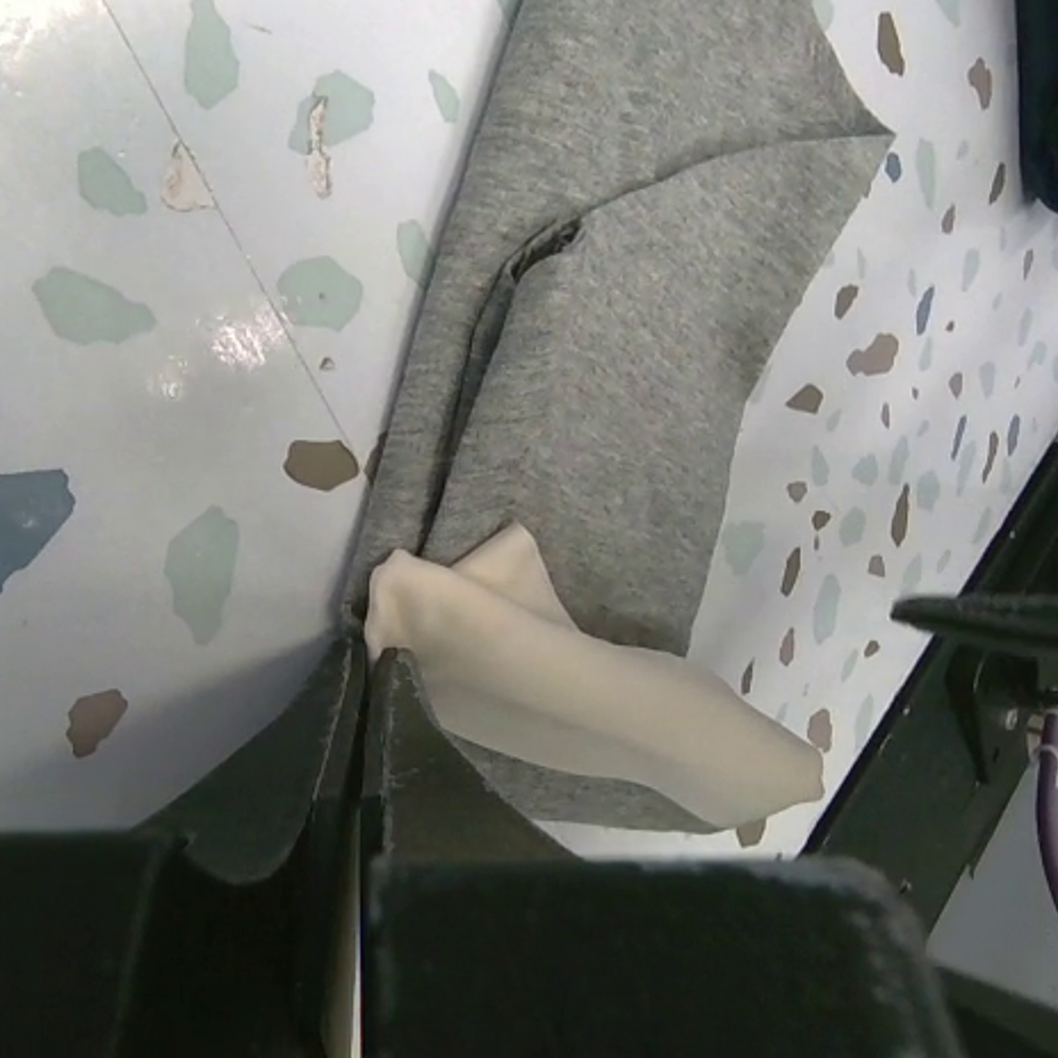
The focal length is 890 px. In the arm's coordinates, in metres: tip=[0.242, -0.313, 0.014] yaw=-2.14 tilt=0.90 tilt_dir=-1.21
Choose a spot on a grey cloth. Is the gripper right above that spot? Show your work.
Grey cloth: pixel (657, 261)
Going straight down, the gripper lands at: (352, 655)
Gap right in the image: about 0.065 m
Gap up in the image: about 0.070 m
Image right, in the arm's axes = (cos(yaw), sin(yaw)) = (cos(-2.14), sin(-2.14)) = (-0.539, -0.842)
Image up, in the arm's axes = (-sin(yaw), cos(yaw)) = (0.842, -0.539)
Move = gap right * image right + gap up * image up = 0.065 * (-0.539, -0.842) + 0.070 * (0.842, -0.539) = (0.024, -0.092) m
New position = tip + move = (0.242, -0.313) + (0.024, -0.092) = (0.266, -0.405) m
Distance to move = sqrt(0.024^2 + (-0.092)^2) = 0.095 m
Lined up (within 0.02 m)? 0.095 >= 0.02, so no
